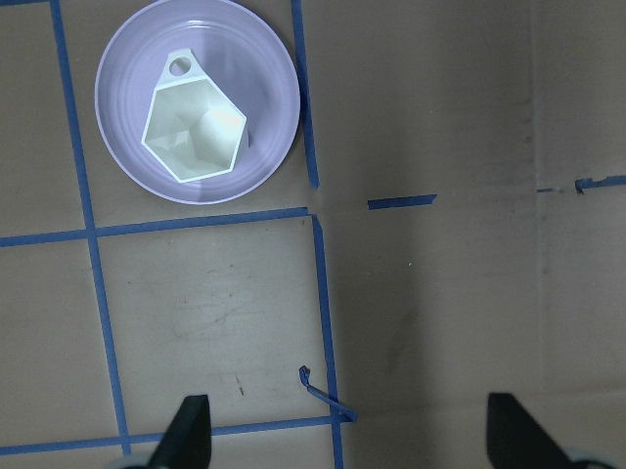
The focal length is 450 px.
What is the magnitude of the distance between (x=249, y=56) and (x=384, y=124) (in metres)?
0.153

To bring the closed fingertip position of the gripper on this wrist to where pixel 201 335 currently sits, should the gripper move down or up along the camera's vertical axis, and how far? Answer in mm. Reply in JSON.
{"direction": "down", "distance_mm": 54}

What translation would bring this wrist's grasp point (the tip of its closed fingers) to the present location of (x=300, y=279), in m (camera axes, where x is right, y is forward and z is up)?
(-0.030, 0.332, 0.008)

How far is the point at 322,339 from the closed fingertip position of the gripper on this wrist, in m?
0.347

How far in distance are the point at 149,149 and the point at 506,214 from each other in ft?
1.193

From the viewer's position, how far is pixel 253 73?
1.502ft

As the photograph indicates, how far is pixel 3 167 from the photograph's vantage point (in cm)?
47.0

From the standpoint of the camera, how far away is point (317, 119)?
1.538 ft

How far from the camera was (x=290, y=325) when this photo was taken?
19.65 inches

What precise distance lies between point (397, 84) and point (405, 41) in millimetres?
43

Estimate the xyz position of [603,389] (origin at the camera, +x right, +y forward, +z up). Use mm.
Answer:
(328, 516, -179)

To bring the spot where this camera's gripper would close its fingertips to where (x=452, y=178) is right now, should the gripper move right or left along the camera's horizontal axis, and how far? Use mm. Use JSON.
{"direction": "right", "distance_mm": 131}

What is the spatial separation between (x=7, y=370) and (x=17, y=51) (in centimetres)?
34.3

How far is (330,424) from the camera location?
516 millimetres

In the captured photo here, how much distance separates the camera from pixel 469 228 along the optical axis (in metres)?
0.488

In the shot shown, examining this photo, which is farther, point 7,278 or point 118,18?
point 7,278

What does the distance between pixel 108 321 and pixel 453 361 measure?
385 mm

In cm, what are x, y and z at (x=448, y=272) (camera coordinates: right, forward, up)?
(14.3, 49.4, -4.2)

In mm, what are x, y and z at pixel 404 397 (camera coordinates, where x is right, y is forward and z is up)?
(99, 513, -186)

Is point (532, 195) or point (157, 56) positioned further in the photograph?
point (532, 195)

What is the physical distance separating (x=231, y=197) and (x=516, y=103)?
0.311 m

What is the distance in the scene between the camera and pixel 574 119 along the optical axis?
47.4cm

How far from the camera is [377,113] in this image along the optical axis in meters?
0.469

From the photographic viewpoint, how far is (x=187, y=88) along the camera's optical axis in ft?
1.238
